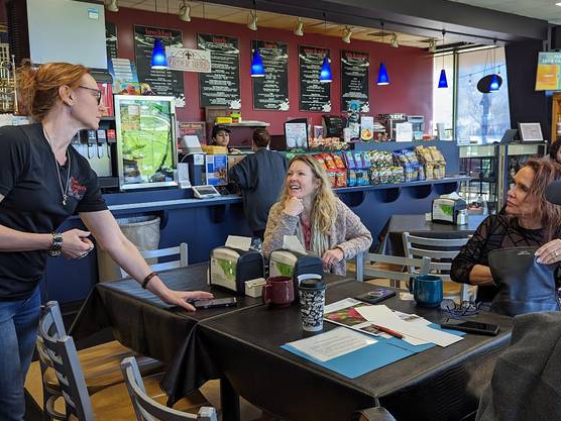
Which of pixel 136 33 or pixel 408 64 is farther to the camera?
pixel 408 64

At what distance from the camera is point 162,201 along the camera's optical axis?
504 centimetres

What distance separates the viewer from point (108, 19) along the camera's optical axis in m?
8.10

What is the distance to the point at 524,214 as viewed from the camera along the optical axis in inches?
93.4

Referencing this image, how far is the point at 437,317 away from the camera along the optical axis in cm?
189

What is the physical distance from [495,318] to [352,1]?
208 inches

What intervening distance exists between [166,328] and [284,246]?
592 mm

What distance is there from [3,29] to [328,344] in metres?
7.24

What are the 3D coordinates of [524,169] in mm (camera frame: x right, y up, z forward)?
(1077, 183, 2417)

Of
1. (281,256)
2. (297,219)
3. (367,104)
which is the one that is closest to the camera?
(281,256)

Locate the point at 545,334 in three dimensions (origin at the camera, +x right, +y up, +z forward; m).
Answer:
(0.49, -0.23, 1.00)

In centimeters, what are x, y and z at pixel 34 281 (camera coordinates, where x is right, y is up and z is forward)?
(-83, -24, 197)

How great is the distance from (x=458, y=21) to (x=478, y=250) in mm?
5896

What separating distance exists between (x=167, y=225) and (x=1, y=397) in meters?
3.31

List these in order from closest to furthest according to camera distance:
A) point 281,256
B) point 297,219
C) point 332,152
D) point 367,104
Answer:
point 281,256
point 297,219
point 332,152
point 367,104

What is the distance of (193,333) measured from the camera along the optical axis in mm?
1913

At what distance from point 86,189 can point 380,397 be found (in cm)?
134

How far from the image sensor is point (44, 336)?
1.86 metres

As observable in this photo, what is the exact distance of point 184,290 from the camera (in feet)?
7.86

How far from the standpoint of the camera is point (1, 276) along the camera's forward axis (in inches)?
73.4

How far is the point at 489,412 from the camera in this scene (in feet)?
3.49

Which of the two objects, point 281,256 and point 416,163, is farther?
point 416,163
